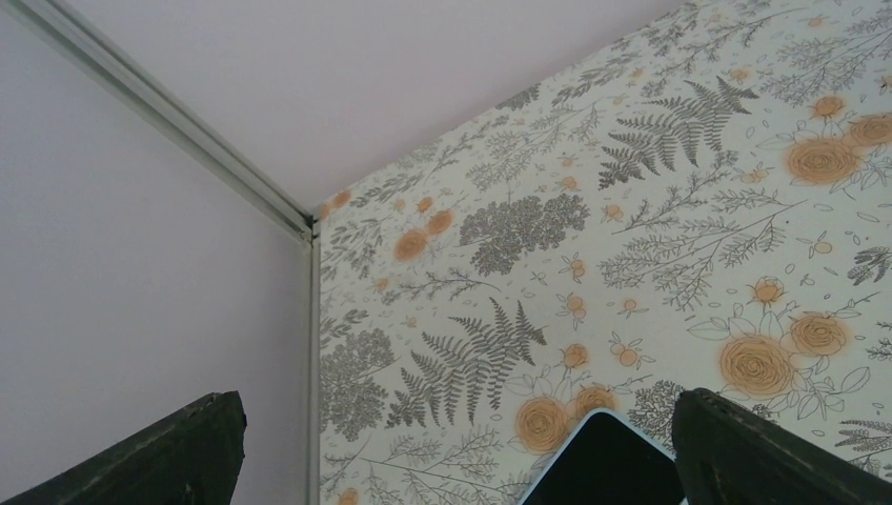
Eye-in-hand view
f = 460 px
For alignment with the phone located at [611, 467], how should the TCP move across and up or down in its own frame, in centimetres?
right: 10.0 cm and down: 17.4 cm

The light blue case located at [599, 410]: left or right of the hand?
right

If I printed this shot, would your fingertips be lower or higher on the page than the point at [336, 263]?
lower

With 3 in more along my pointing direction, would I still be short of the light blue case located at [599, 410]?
yes

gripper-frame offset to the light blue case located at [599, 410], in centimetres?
right: 9.9 cm, down: 15.7 cm and forward: 16.3 cm

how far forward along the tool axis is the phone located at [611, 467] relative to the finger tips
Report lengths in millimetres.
around 132 mm

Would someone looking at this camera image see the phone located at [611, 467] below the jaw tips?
yes

